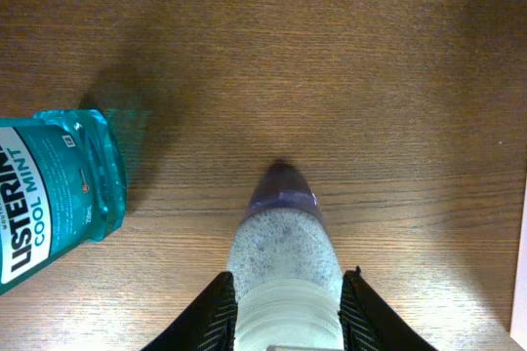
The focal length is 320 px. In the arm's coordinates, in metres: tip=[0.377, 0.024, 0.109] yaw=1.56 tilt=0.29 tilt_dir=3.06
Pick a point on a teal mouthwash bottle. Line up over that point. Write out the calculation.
Teal mouthwash bottle: at (51, 165)
Going straight down, the gripper lands at: (287, 253)
Gap right in the picture ≈ -0.105 m
Gap up in the picture ≈ 0.029 m
Picture right, in the arm's axes = (cos(yaw), sin(yaw)) = (cos(1.56), sin(1.56)) = (0.011, 1.000)
Picture up, in the arm's axes = (-sin(yaw), cos(yaw)) = (-1.000, 0.011)
Move = gap right × picture right + gap up × picture up = -0.105 × (0.011, 1.000) + 0.029 × (-1.000, 0.011) = (-0.030, -0.105) m
Goal = tip + move = (0.377, 0.024) + (-0.030, -0.105) = (0.347, -0.081) m
Distance to move = √((-0.030)² + (-0.105)²) = 0.109 m
Already lined up (within 0.02 m)? 0.109 ≥ 0.02, so no
